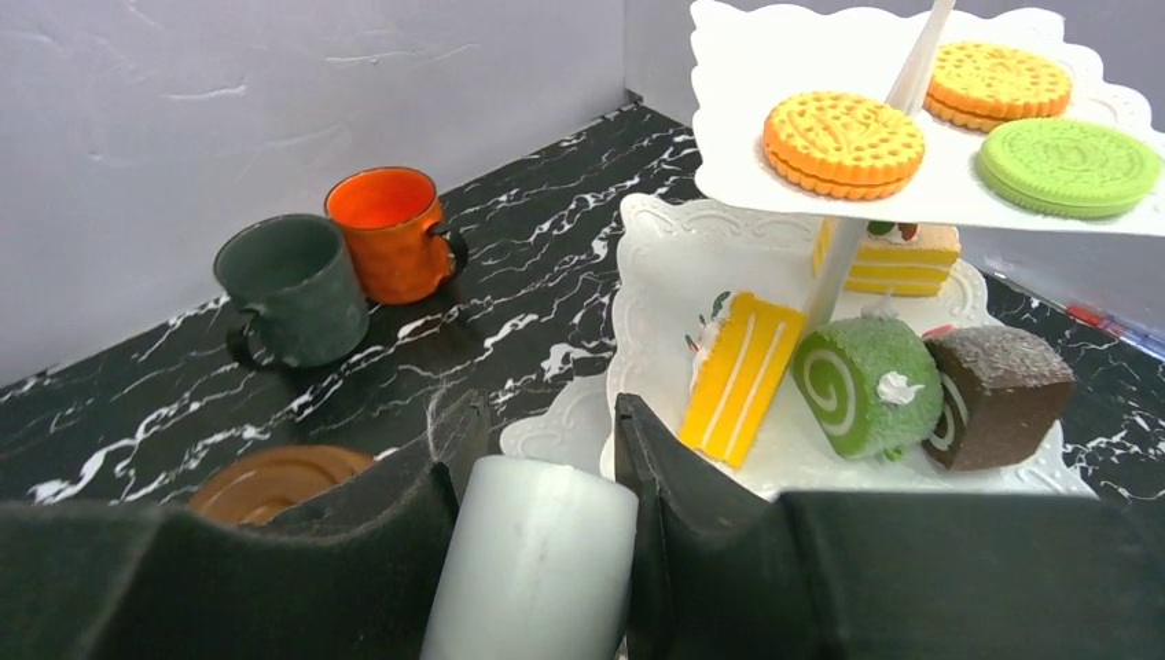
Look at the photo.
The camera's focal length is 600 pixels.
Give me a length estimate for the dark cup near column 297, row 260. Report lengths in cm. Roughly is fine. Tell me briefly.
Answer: Maybe 12 centimetres.
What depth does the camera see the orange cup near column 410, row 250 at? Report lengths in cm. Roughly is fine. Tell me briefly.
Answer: Close to 47 centimetres.
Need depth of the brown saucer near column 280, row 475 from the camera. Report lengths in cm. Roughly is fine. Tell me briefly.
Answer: 36 centimetres or so.
